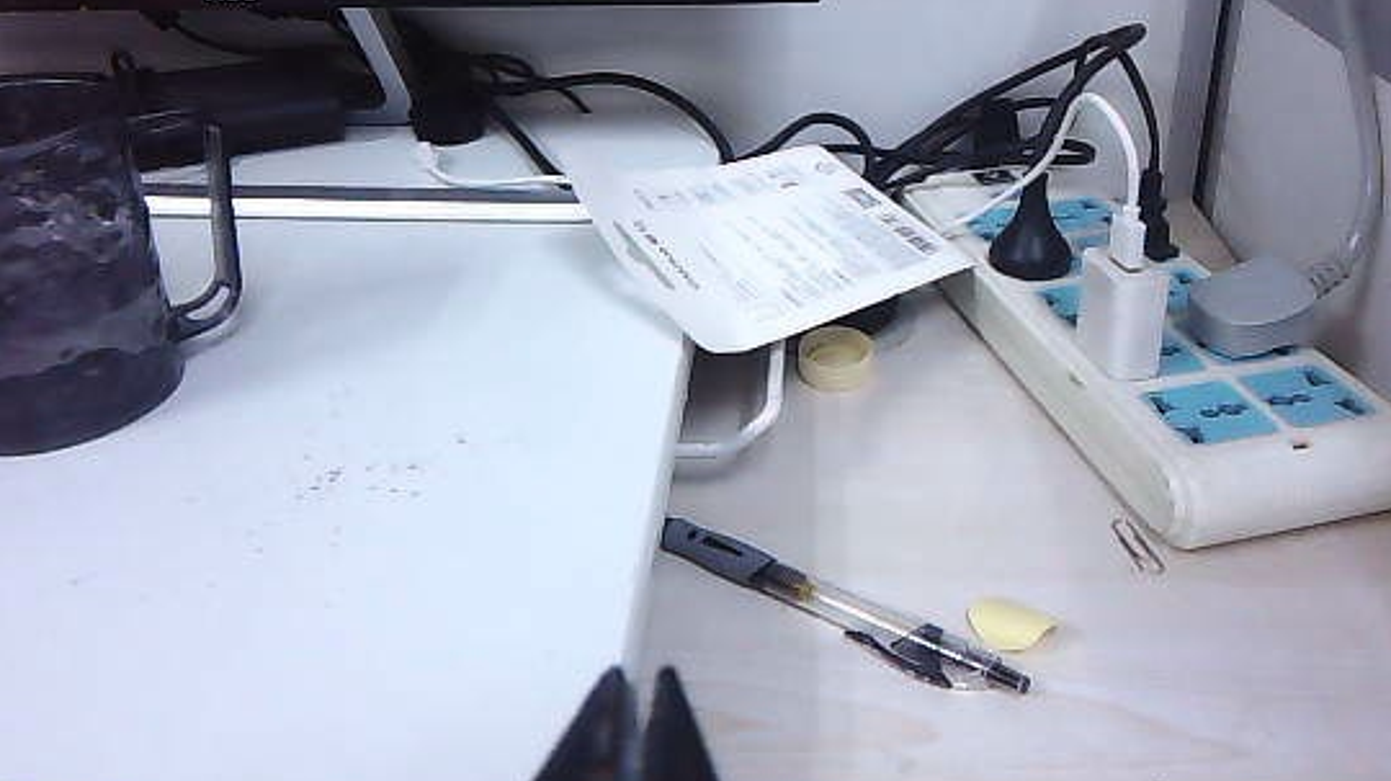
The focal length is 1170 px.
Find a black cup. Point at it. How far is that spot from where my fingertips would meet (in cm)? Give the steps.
Where the fingertips would meet: at (642, 689), depth ≈ 9.6 cm
Black cup: at (47, 326), depth ≈ 35.3 cm
Ahead = object depth - fingertip depth = 35.3 - 9.6 = 25.7 cm
Right of the fingertips ≈ -20.2 cm
Down from the fingertips ≈ -0.9 cm
Total distance = √(ahead² + right² + down²) = √(25.7² + (-20.2)² + (-0.9)²) = 32.7 cm
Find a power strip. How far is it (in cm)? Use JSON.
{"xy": [1219, 449], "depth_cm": 40.0}
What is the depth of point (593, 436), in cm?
36.5
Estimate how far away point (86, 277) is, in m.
0.357
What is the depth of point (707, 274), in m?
0.445
